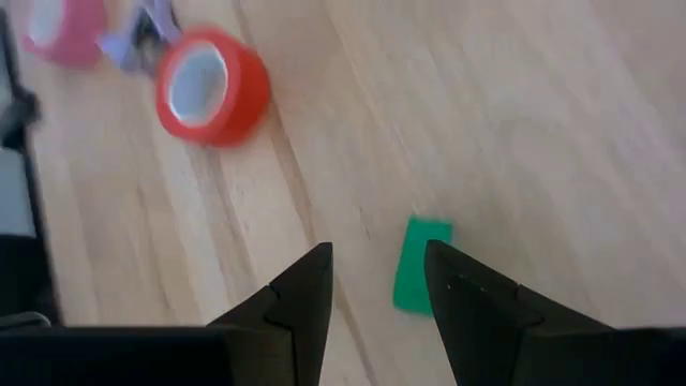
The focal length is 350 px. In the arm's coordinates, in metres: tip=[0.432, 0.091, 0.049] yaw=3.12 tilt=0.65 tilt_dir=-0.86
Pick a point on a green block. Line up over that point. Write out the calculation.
Green block: at (427, 229)
Going straight down, the gripper lands at: (407, 249)
Offset right in the picture ~ 0.008 m
Offset up in the picture ~ 0.008 m
Picture right, in the arm's axes = (cos(yaw), sin(yaw)) = (cos(3.12), sin(3.12)) = (-1.000, 0.022)
Picture up, in the arm's axes = (-sin(yaw), cos(yaw)) = (-0.022, -1.000)
Move = offset right * picture right + offset up * picture up = 0.008 * (-1.000, 0.022) + 0.008 * (-0.022, -1.000) = (-0.008, -0.008) m
Goal = tip + move = (0.432, 0.091) + (-0.008, -0.008) = (0.424, 0.083) m
Length of the move = sqrt((-0.008)**2 + (-0.008)**2) = 0.011 m
Lined up before the move (within 0.02 m)? 0.011 < 0.02, so yes
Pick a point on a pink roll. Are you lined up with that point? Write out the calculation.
Pink roll: at (68, 21)
Going straight down, the gripper lands at: (407, 249)
Offset right in the picture ~ -0.235 m
Offset up in the picture ~ 0.152 m
Picture right, in the arm's axes = (cos(yaw), sin(yaw)) = (cos(3.12), sin(3.12)) = (-1.000, 0.022)
Picture up, in the arm's axes = (-sin(yaw), cos(yaw)) = (-0.022, -1.000)
Move = offset right * picture right + offset up * picture up = -0.235 * (-1.000, 0.022) + 0.152 * (-0.022, -1.000) = (0.232, -0.157) m
Goal = tip + move = (0.432, 0.091) + (0.232, -0.157) = (0.664, -0.066) m
Length of the move = sqrt(0.232**2 + (-0.157)**2) = 0.280 m
Lined up (within 0.02 m)? 0.280 >= 0.02, so no
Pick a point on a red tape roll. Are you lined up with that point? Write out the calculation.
Red tape roll: at (212, 82)
Going straight down, the gripper lands at: (407, 249)
Offset right in the picture ~ -0.105 m
Offset up in the picture ~ 0.088 m
Picture right, in the arm's axes = (cos(yaw), sin(yaw)) = (cos(3.12), sin(3.12)) = (-1.000, 0.022)
Picture up, in the arm's axes = (-sin(yaw), cos(yaw)) = (-0.022, -1.000)
Move = offset right * picture right + offset up * picture up = -0.105 * (-1.000, 0.022) + 0.088 * (-0.022, -1.000) = (0.103, -0.090) m
Goal = tip + move = (0.432, 0.091) + (0.103, -0.090) = (0.535, 0.001) m
Length of the move = sqrt(0.103**2 + (-0.090)**2) = 0.137 m
Lined up (within 0.02 m)? 0.137 >= 0.02, so no
